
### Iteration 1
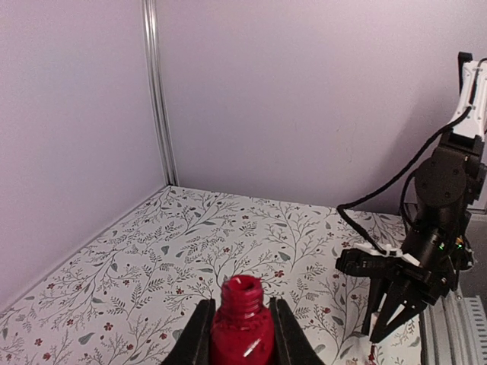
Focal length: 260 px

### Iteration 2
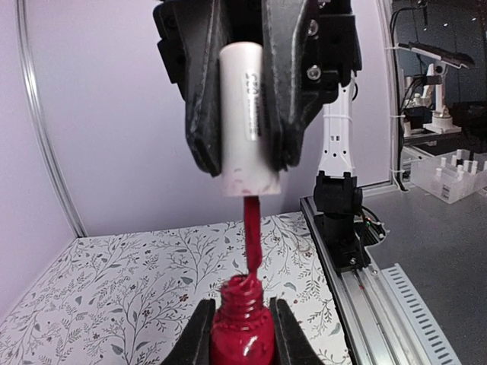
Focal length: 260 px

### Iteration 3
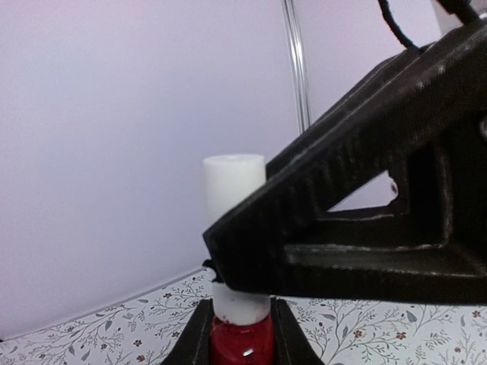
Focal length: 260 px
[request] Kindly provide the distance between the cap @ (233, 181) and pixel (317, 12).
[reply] 78.2 centimeters
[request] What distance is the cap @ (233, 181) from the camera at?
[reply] 5.8 centimeters
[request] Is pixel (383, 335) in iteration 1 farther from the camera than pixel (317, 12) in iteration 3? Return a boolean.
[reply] false
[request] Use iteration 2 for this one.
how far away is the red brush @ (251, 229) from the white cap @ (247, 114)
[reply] 3.1 centimeters
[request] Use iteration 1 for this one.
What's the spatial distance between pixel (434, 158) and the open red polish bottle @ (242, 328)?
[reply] 26.3 centimeters
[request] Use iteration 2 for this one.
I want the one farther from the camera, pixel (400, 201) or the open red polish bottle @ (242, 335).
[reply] pixel (400, 201)
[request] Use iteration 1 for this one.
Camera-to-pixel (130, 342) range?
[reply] 31.8 centimeters
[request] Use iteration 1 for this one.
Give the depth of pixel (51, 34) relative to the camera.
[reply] 40.6 centimeters
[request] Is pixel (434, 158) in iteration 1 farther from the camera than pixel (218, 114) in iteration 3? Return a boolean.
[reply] false
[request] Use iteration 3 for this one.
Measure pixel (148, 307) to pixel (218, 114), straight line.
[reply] 47.3 centimeters
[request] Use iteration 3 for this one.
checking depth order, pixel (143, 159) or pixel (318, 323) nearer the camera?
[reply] pixel (318, 323)
